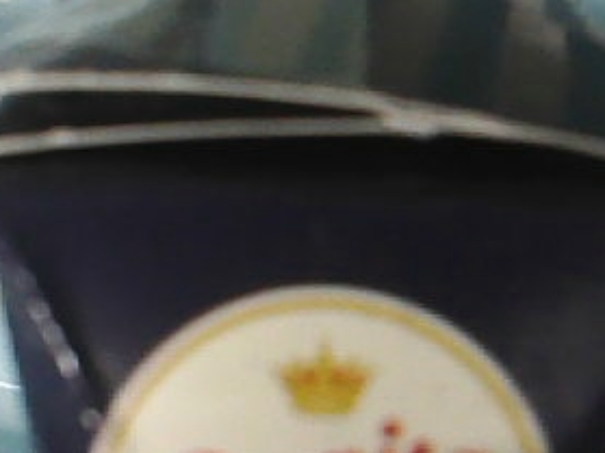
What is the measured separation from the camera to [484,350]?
63mm

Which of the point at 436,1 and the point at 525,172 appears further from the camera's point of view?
the point at 436,1

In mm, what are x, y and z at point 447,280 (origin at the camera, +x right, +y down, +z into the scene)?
(8, 3, 62)

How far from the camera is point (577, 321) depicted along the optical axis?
63 millimetres

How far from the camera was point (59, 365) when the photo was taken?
6.4 centimetres

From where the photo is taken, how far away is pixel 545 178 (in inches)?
2.44

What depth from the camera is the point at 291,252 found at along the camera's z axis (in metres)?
0.06

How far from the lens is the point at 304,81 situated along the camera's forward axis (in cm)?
6.7

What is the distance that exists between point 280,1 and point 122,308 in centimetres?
2.9

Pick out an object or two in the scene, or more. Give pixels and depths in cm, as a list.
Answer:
- cookies (337, 211): 6.1 cm

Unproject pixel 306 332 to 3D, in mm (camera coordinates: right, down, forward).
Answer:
(0, 6, 62)

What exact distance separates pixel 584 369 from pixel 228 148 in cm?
2.5

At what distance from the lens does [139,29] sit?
7.4cm

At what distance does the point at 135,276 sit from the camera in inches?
2.46

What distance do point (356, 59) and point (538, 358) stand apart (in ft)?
0.07

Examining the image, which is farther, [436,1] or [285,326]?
[436,1]
